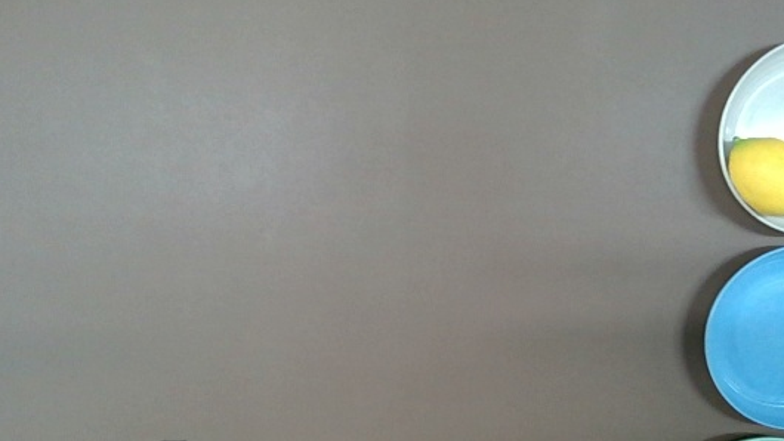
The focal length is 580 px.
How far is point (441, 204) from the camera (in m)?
0.613
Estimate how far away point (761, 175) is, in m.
0.544
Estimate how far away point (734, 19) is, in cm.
58.2
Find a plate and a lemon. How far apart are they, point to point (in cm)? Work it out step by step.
Plate: at (783, 344), depth ≈ 60.2 cm
Lemon: at (772, 176), depth ≈ 54.0 cm
Offset in the image plane ≈ 17.6 cm
Depth offset = 60.2 - 54.0 = 6.2 cm
Straight-line distance = √(offset in the image plane² + depth offset²) = √(17.6² + 6.2²) = 18.7 cm
